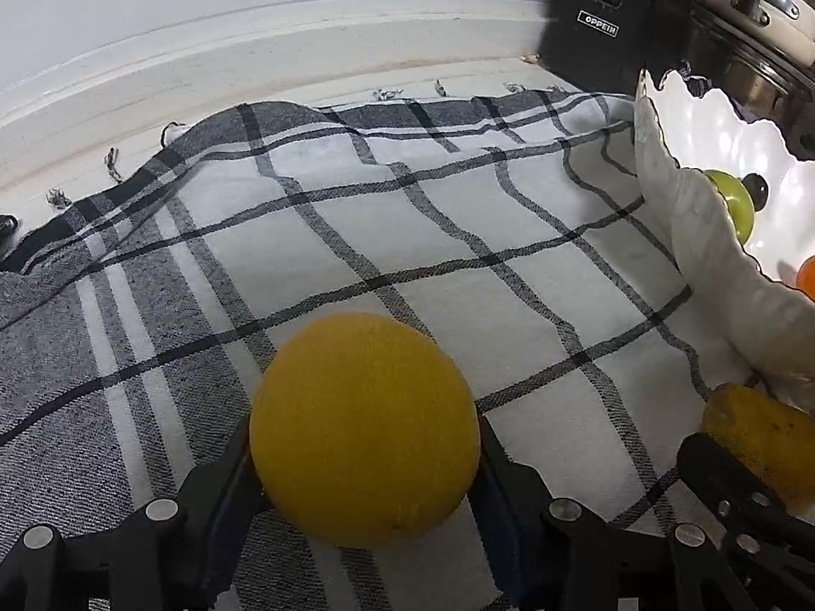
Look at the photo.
Gust hitting the checked cloth located at x=72, y=374 on its centre-facing side: would it move right or left in the photo?
Left.
Is it true that the part of the checked cloth located at x=72, y=374 is anywhere but the left half of the image?
No.
To find the black knife block located at x=602, y=34 in the image after spotting the round yellow fruit located at x=365, y=428, should I look left or right?
Right.
Would the black knife block located at x=602, y=34 need a longer hook than the round yellow fruit located at x=365, y=428 to pull it in to the camera?
Yes.
When swapping the round yellow fruit located at x=365, y=428 and the black knife block located at x=602, y=34, which object travels toward the left of the frame: the black knife block located at x=602, y=34 or the round yellow fruit located at x=365, y=428?
The black knife block.
Which of the round yellow fruit located at x=365, y=428 or the black knife block located at x=602, y=34 would a ball rolled straight from the camera at constant speed hit first, if aimed at each in turn?
The round yellow fruit.
